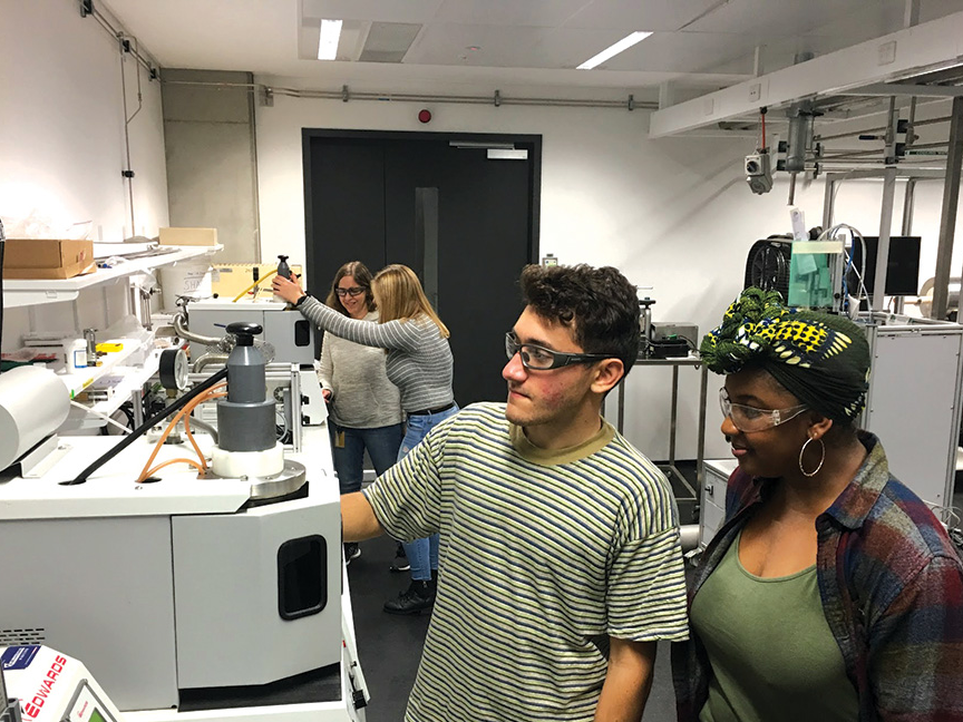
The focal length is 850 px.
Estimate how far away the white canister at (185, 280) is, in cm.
444.9
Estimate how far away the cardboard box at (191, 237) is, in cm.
393.2
